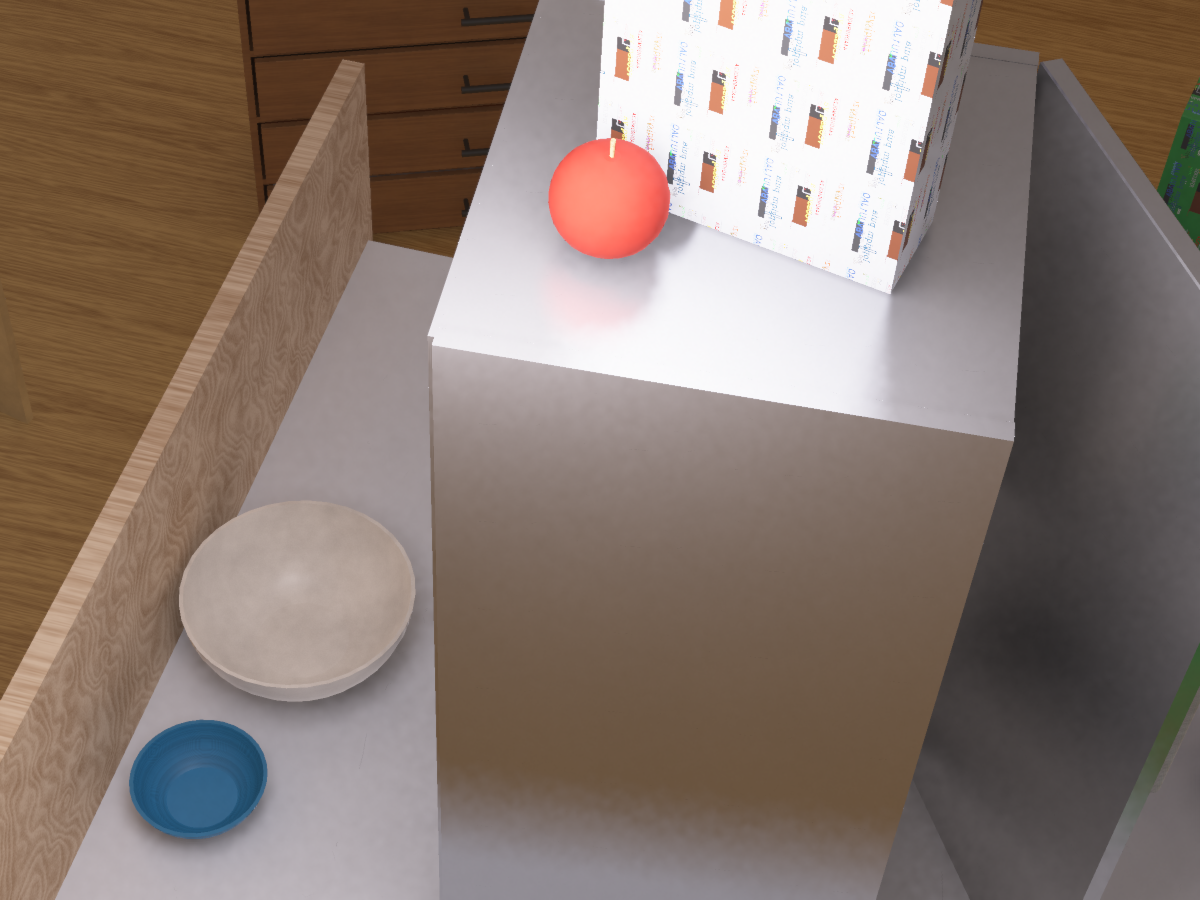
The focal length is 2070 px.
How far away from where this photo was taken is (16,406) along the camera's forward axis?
2.96 m

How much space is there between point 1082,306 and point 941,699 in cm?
42.0

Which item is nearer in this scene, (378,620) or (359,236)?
(378,620)

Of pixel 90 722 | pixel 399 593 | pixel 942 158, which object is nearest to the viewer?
pixel 942 158

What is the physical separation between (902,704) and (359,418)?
0.79 m

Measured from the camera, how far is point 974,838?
4.888 ft

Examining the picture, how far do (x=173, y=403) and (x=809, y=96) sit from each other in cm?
72.0

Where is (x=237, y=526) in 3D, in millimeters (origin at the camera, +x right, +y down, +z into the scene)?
(-288, 61, 1644)

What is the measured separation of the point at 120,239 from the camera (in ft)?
10.66

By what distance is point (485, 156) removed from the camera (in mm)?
3188

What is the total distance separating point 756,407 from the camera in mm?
984

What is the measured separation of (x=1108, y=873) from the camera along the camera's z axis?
1.31m

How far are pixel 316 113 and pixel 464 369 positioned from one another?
0.82 m

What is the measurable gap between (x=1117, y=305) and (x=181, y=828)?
0.80m

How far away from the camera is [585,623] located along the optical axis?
44.78 inches

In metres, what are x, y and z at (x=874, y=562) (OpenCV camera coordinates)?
(0.140, 0.057, 1.054)

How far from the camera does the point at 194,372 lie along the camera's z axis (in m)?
1.56

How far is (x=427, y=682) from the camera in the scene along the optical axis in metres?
1.63

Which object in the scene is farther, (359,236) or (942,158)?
(359,236)

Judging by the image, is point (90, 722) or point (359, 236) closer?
point (90, 722)

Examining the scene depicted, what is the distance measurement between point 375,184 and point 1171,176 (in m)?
1.88

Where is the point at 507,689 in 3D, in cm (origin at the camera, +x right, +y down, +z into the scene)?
(-5.4, 13.9, 119.9)

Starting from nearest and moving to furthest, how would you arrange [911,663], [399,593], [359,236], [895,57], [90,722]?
[895,57] → [911,663] → [90,722] → [399,593] → [359,236]
